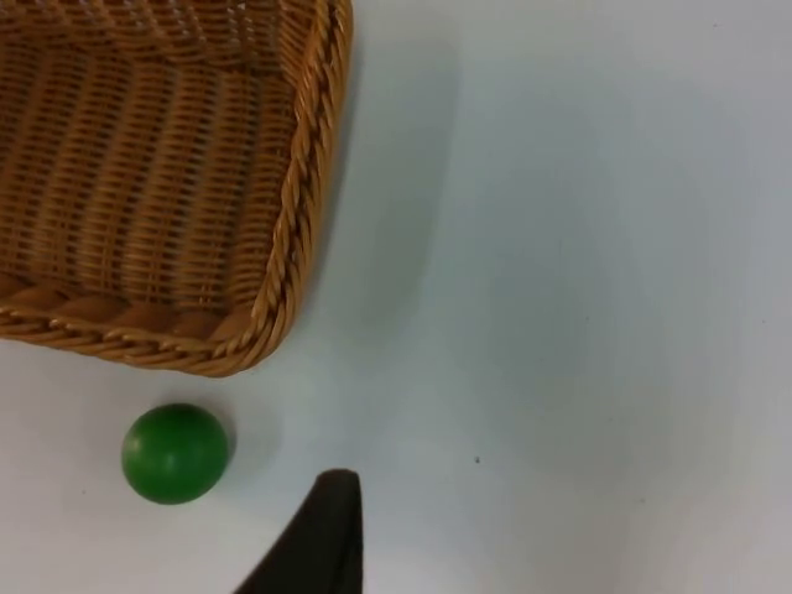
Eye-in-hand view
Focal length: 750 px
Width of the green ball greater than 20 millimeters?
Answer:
Yes.
